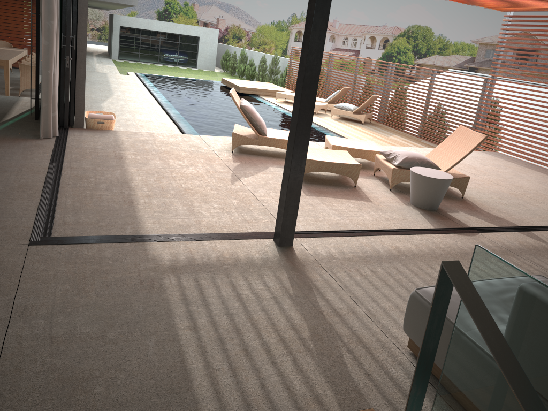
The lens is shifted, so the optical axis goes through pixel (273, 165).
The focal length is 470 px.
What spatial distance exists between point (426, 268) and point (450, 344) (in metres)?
2.08

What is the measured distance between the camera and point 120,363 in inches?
88.3

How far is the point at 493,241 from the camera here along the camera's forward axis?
4.54m

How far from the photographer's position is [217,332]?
2.58m

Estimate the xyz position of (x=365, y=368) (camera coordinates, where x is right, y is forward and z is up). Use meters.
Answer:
(0.48, 2.45, -1.05)

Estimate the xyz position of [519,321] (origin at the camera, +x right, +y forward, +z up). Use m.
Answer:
(0.77, 1.48, -0.49)

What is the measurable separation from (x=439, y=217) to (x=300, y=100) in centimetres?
251

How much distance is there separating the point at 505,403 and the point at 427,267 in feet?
7.52

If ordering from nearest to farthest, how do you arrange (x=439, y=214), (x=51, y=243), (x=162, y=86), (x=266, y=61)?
(x=51, y=243) → (x=439, y=214) → (x=162, y=86) → (x=266, y=61)

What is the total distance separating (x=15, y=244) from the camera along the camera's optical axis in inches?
126

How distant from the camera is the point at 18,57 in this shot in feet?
35.4

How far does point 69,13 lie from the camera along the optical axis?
20.2 ft

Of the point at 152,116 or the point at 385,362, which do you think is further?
the point at 152,116

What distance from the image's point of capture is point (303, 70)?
11.3 feet

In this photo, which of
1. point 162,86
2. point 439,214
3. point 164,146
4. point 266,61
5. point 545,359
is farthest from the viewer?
point 266,61

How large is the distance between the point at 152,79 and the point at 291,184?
46.1 feet

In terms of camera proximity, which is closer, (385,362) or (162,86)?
(385,362)

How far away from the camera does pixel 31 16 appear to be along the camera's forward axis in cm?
647

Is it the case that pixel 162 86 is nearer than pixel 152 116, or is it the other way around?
pixel 152 116

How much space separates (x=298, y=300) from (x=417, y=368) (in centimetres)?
149

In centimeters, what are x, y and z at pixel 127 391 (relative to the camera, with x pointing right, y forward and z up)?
(-64, 208, -99)

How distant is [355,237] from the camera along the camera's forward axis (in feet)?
13.6

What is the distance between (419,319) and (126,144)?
15.7ft
